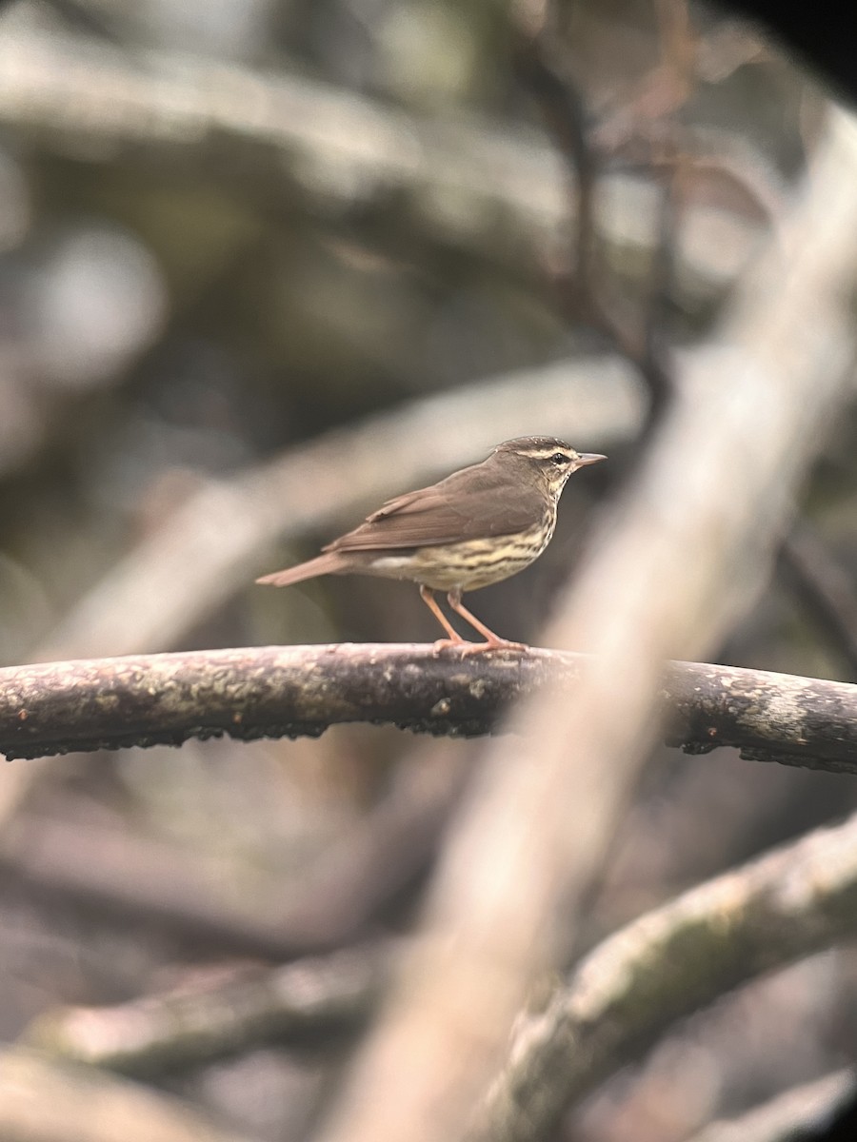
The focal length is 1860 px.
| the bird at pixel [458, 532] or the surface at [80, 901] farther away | surface at [80, 901] |
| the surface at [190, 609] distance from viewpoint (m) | 1.00 |
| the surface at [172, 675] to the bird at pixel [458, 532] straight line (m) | 0.12 |
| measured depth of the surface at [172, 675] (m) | 0.62 |
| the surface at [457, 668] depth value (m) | 0.63 |
